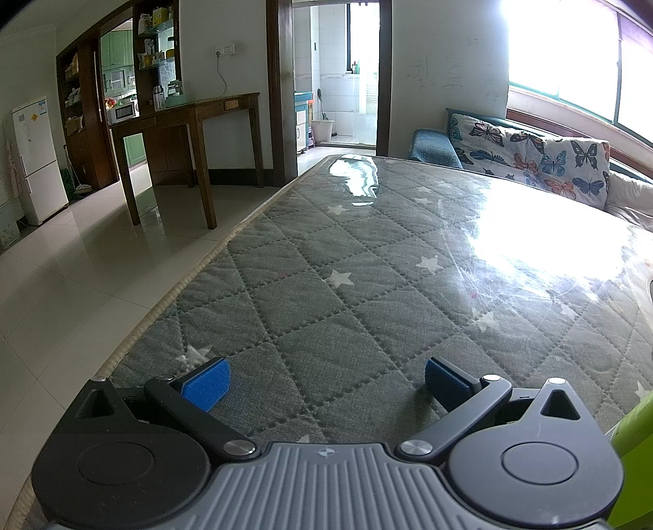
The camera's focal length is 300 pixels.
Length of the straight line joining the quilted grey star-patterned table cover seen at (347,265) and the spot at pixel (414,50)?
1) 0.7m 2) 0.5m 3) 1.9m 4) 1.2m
3
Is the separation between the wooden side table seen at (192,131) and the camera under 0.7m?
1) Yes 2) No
2
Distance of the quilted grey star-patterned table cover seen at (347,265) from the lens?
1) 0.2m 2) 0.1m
1
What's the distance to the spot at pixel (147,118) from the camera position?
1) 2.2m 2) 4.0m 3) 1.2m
3
